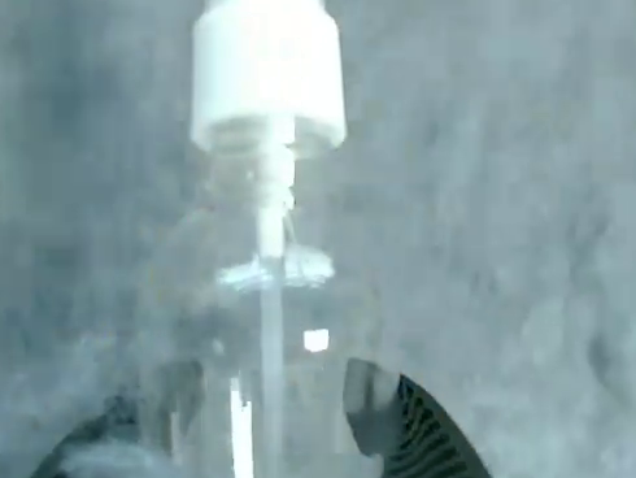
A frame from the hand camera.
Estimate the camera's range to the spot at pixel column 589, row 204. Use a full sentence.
Seen from the camera, the spot at pixel column 589, row 204 lies at a depth of 0.187m.
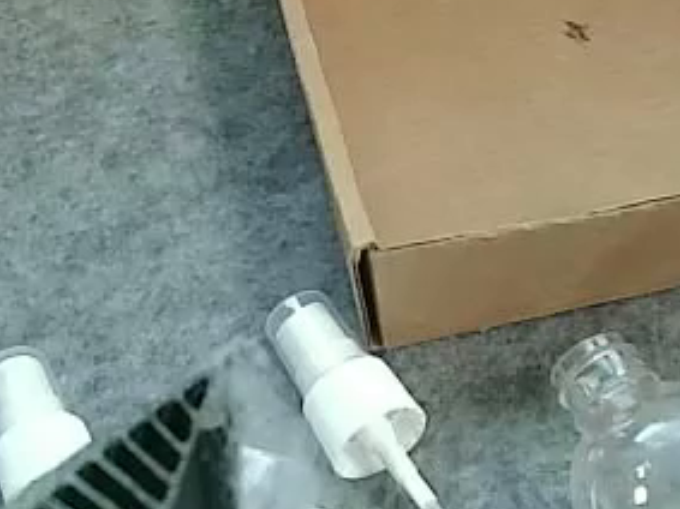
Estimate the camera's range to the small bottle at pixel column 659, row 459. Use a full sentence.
Seen from the camera, the small bottle at pixel column 659, row 459 lies at a depth of 0.237m.
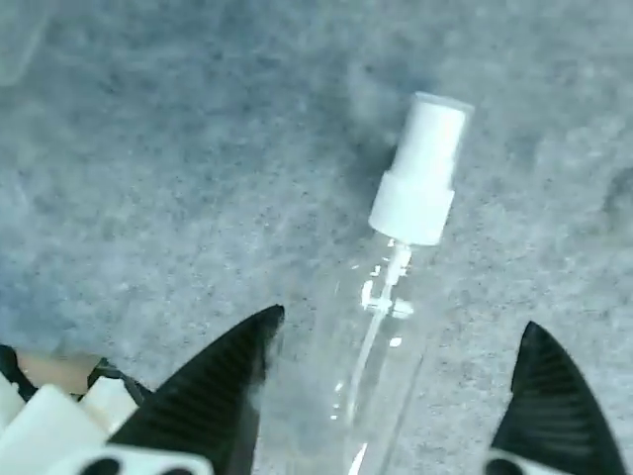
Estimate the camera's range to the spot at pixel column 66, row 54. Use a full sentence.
Seen from the camera, the spot at pixel column 66, row 54 lies at a depth of 0.137m.
